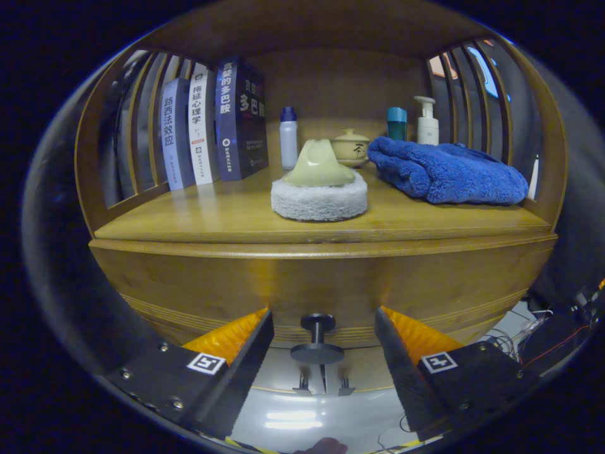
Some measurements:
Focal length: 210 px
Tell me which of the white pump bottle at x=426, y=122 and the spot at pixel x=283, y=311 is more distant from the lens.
the white pump bottle at x=426, y=122

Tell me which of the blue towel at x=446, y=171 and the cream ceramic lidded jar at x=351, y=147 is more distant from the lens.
the cream ceramic lidded jar

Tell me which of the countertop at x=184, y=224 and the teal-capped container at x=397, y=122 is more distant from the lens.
the teal-capped container

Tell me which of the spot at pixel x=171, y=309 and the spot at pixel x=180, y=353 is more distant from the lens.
the spot at pixel x=171, y=309

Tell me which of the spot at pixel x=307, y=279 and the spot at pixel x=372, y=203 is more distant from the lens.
the spot at pixel x=372, y=203

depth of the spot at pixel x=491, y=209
14.5 centimetres

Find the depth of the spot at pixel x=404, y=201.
16.9 centimetres

